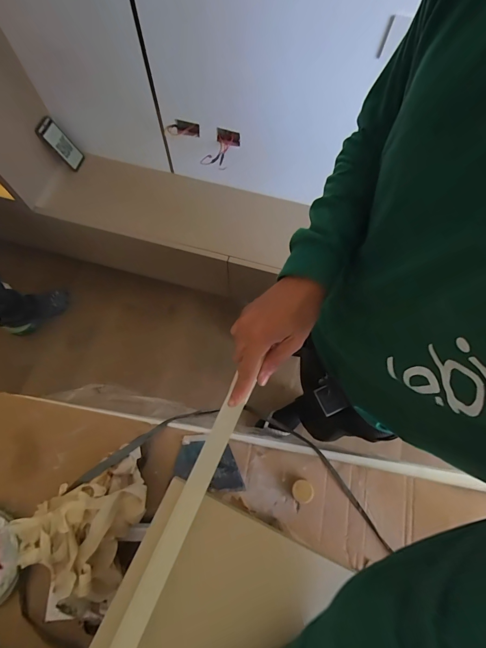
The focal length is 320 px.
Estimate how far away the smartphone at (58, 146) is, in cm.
110.8
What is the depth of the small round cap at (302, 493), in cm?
58.3
